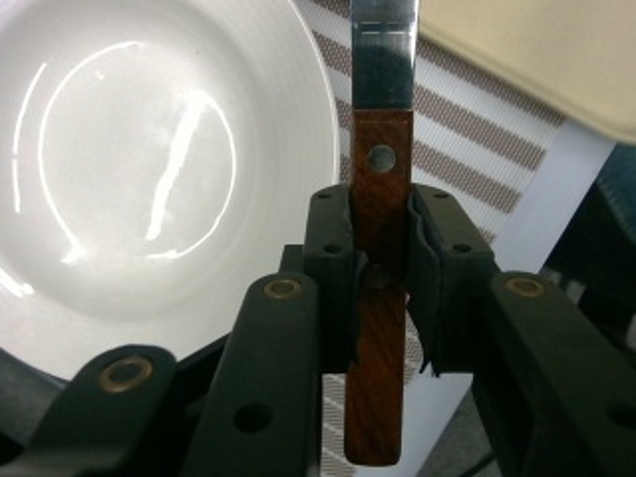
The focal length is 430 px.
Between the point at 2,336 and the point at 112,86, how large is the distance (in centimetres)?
13.1

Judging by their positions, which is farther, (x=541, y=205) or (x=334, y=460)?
(x=334, y=460)

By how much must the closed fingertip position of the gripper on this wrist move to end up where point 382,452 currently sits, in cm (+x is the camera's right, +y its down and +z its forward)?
(-0.1, 5.4, 0.1)

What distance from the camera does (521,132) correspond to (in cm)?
19.4

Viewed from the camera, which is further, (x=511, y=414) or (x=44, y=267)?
(x=44, y=267)

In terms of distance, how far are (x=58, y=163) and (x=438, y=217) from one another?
0.680ft

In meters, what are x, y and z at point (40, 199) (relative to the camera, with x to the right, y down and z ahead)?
(-0.138, -0.019, 0.225)

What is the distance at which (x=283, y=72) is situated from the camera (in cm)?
18.1

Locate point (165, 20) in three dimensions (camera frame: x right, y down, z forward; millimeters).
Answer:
(-69, -99, 201)

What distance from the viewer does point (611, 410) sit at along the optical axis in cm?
4.9

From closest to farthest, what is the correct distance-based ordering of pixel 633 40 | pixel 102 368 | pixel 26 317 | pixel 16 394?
1. pixel 102 368
2. pixel 633 40
3. pixel 26 317
4. pixel 16 394

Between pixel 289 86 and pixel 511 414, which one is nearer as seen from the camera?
pixel 511 414

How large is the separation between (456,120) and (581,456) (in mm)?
176

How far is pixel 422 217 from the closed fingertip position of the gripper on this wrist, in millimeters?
16

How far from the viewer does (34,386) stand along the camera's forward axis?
9.64 inches

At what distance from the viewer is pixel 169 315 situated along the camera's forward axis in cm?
21.6

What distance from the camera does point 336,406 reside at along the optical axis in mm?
220

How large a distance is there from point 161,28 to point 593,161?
0.209m

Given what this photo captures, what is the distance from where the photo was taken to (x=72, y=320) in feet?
0.710

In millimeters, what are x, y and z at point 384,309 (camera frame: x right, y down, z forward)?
(16, 17, 104)

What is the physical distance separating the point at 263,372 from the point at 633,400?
0.153ft

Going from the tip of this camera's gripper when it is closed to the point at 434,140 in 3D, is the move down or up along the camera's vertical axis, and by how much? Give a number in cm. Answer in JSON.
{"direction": "up", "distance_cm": 4.9}

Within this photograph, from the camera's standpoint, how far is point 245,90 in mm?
198

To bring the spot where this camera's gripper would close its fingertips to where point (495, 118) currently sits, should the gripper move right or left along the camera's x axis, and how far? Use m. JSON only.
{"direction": "right", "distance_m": 0.065}

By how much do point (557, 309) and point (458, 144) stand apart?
0.146 m

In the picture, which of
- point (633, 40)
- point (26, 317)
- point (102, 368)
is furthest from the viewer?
point (26, 317)

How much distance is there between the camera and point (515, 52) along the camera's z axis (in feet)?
0.620
